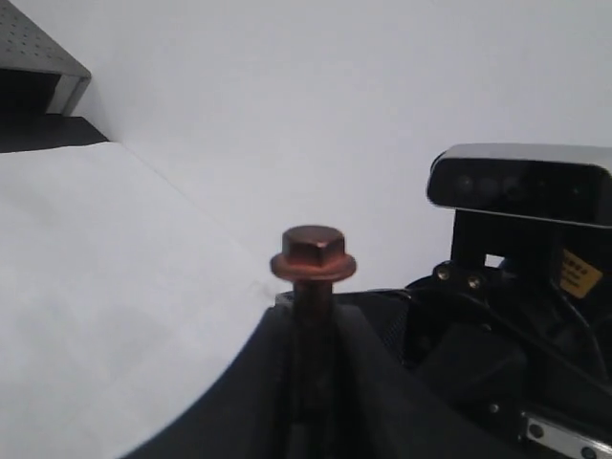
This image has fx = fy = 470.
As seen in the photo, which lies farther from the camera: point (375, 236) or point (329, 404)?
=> Point (375, 236)
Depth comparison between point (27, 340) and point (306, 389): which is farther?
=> Point (27, 340)
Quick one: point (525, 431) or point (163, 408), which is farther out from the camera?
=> Point (163, 408)
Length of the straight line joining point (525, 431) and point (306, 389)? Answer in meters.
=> About 0.101 metres
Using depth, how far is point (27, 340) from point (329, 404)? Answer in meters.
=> About 0.369 metres
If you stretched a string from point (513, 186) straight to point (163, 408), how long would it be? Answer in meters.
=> About 0.361 metres
